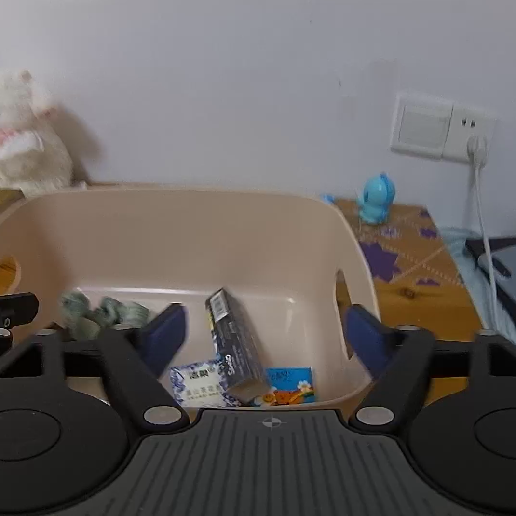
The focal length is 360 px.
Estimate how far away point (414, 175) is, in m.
0.547
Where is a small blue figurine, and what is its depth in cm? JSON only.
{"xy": [379, 192], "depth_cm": 48.3}
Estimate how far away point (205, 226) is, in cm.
32.7
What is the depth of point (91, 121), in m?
0.521
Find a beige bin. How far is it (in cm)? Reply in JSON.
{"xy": [154, 247], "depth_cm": 33.6}
